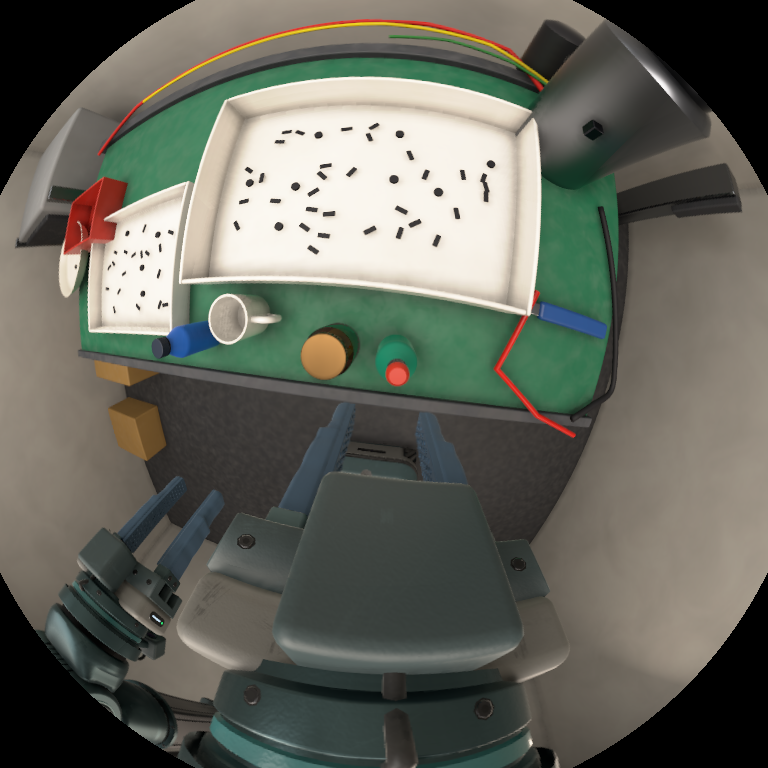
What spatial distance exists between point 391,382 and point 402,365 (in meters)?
0.023

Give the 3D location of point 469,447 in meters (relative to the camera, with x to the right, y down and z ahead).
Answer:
(0.477, 0.354, 1.355)

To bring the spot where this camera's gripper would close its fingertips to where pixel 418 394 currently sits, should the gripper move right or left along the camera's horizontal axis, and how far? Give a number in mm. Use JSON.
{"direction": "right", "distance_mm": 62}

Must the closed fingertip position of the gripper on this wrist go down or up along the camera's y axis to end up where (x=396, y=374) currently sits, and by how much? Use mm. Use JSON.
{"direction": "up", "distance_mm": 34}

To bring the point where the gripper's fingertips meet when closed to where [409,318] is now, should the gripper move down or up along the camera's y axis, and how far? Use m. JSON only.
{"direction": "up", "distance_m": 0.134}

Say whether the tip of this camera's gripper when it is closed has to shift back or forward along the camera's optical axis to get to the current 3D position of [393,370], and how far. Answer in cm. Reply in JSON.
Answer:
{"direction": "forward", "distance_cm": 12.6}

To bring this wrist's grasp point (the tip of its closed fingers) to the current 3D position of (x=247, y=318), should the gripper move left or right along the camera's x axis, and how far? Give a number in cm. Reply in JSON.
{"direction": "left", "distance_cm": 20.7}

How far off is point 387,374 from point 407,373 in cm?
2.3

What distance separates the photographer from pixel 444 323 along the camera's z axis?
0.427 metres

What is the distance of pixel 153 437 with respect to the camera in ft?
4.253

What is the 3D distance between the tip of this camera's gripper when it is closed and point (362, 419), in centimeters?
116.4

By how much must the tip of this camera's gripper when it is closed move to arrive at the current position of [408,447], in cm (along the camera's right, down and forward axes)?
(13.1, 32.0, 119.3)

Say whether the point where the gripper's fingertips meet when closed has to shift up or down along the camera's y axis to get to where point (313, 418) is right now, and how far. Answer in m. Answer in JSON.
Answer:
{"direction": "down", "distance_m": 0.160}

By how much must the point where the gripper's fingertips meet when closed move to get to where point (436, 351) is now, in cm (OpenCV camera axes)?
(9.1, -8.0, 27.6)

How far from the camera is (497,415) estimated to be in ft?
1.504

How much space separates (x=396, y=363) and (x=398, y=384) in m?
0.024

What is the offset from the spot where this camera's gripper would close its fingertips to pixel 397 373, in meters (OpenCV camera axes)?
(0.014, -0.035, 0.127)

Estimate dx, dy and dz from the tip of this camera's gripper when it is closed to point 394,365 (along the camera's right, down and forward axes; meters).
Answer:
(0.011, -0.044, 0.128)

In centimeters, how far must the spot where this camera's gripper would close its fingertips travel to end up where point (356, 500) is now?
12.6

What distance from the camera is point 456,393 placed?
46.6 cm
